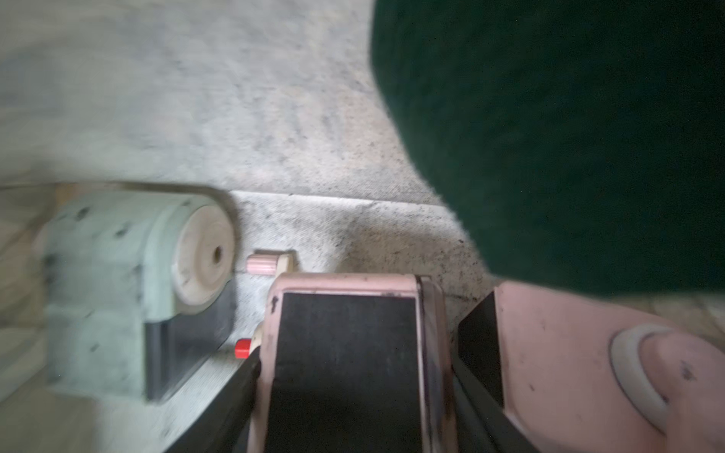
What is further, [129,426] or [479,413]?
[129,426]

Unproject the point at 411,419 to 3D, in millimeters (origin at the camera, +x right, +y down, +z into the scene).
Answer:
(12, 45, 65)

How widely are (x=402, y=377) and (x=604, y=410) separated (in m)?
0.08

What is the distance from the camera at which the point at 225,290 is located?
5.41 inches

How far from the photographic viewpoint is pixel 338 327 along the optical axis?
0.07 meters

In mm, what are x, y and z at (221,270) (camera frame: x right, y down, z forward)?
(-74, 22, 132)

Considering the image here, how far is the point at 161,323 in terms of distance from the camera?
0.335 ft

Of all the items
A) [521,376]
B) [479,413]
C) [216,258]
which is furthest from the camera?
[216,258]

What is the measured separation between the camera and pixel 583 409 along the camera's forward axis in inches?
3.54

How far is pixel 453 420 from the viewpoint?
6.8cm

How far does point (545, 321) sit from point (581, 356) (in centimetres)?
1.5

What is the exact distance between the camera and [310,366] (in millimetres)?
69

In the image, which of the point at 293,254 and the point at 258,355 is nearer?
the point at 258,355

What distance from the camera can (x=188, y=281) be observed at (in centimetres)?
11.0

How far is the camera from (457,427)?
0.07 metres

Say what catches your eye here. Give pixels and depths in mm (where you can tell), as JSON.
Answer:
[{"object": "pink sharpener", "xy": [347, 284], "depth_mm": 75}, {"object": "green strap", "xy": [550, 116]}]

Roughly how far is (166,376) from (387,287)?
0.10 m
